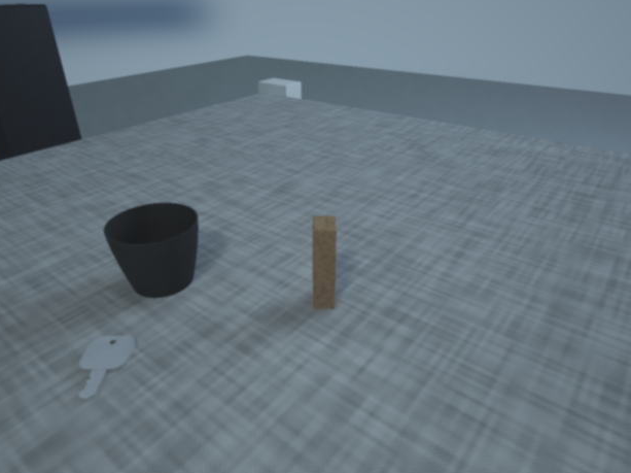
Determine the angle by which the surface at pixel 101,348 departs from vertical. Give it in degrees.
Approx. 90 degrees
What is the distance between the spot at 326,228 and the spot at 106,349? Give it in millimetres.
Approx. 149 mm
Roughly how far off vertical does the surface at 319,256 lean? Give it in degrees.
Approx. 0 degrees
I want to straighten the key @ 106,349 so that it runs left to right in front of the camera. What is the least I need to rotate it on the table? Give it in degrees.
Approx. 89 degrees
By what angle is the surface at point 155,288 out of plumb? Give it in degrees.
Approx. 14 degrees
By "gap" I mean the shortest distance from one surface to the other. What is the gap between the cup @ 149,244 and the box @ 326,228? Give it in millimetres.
Approx. 81 mm
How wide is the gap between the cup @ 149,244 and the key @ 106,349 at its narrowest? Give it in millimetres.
Approx. 40 mm
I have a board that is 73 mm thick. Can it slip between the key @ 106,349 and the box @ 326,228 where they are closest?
Yes
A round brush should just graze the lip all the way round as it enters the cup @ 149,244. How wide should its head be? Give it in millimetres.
Approx. 61 mm
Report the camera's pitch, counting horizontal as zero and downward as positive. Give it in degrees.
Approx. 30 degrees
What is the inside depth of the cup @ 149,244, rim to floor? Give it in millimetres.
Approx. 43 mm
